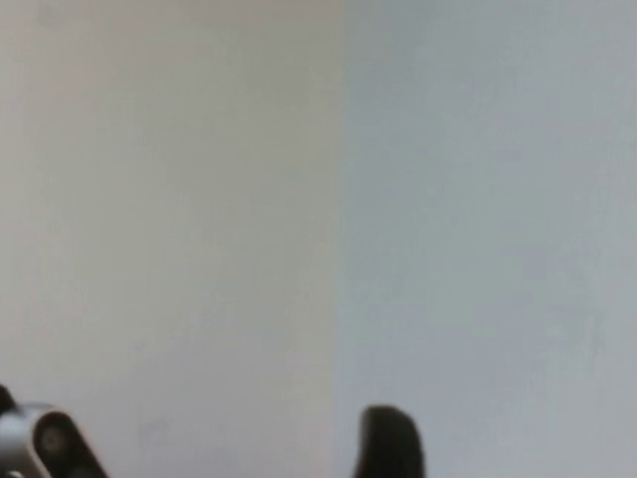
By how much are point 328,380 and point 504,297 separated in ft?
1.089

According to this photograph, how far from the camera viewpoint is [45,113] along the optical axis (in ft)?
3.227

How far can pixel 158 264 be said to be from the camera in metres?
1.007

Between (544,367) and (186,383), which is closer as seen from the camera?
(544,367)

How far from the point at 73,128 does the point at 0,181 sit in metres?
0.098

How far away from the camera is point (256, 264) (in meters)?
1.035

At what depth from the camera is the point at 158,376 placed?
1003 mm

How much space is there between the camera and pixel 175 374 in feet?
3.307

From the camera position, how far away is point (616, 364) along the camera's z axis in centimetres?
65.9

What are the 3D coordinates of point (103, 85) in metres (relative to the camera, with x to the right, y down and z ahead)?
(-0.241, -0.172, 0.999)

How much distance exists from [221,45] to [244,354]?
357 millimetres

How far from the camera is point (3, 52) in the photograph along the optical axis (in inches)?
38.51

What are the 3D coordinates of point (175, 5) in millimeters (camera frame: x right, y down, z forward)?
(-163, -268, 1023)

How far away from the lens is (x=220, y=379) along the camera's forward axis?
1020 mm

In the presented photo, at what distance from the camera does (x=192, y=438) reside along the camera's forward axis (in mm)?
1012

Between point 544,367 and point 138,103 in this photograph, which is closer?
point 544,367

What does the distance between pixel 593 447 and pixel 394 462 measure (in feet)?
2.063

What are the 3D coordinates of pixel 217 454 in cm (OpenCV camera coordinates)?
(-11.4, 24.4, 101.8)

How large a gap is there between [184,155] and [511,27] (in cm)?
41.2

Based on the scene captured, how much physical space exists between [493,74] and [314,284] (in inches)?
14.44
